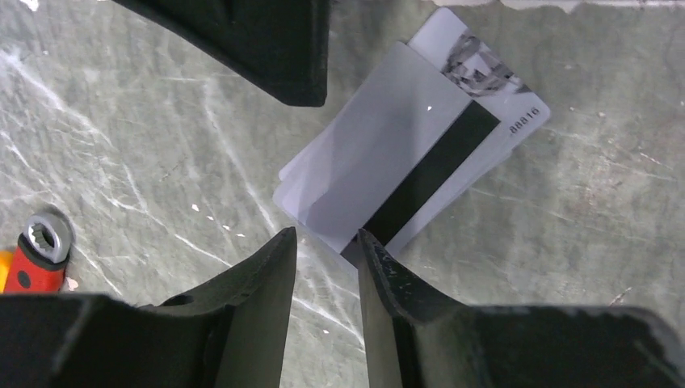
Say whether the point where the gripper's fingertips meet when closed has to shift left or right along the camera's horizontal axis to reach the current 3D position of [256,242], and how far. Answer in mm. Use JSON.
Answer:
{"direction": "left", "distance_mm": 38}

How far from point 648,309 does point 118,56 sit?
0.841ft

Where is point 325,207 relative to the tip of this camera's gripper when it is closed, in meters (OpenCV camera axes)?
(-0.001, -0.012, 0.010)

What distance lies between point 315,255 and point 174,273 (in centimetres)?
9.5

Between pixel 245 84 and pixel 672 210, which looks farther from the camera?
pixel 245 84

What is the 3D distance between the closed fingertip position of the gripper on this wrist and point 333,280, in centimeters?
3.3

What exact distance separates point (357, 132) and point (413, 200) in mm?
36

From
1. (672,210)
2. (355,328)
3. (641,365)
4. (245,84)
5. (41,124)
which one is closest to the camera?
(641,365)

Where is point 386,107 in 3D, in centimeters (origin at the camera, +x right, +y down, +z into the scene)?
(1.8, -3.5, 13.7)

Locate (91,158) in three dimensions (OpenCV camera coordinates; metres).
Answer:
(-0.144, -0.022, 0.199)

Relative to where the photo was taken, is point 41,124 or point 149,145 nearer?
point 149,145

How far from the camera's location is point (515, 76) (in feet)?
0.393

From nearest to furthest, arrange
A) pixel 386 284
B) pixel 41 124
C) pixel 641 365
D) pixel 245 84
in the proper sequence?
pixel 641 365 < pixel 386 284 < pixel 245 84 < pixel 41 124

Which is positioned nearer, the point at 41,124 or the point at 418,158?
the point at 418,158

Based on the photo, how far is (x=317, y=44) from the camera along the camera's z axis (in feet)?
0.283

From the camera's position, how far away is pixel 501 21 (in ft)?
0.387

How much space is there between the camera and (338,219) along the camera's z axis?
0.159 meters

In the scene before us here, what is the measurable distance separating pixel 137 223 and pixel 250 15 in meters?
0.169

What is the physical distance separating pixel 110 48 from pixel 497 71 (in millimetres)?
180

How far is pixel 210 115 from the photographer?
0.543ft

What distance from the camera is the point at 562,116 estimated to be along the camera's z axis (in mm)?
121

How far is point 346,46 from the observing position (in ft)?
0.447

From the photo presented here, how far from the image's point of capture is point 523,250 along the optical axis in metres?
0.139

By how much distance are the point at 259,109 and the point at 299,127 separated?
21 mm

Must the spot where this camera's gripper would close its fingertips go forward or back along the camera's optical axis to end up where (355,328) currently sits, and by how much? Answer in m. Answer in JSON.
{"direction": "forward", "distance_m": 0.027}

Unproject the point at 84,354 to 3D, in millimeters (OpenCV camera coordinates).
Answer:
(-23, 14, 31)

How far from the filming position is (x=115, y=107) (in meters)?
0.182
